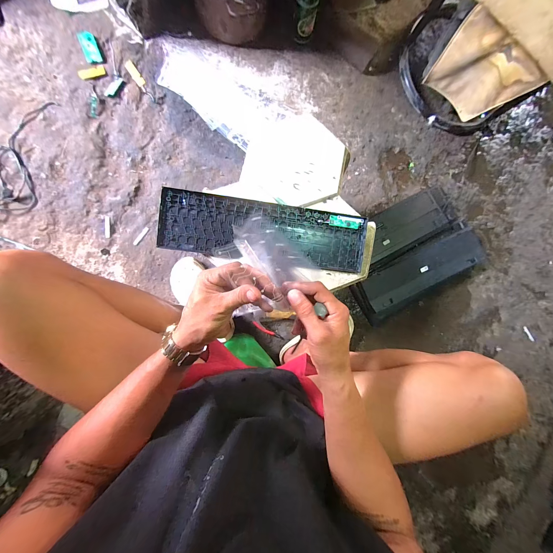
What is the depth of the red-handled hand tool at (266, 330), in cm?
74.2
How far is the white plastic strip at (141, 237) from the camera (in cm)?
69.3
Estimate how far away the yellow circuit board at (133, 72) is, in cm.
70.1
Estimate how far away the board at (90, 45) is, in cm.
67.4
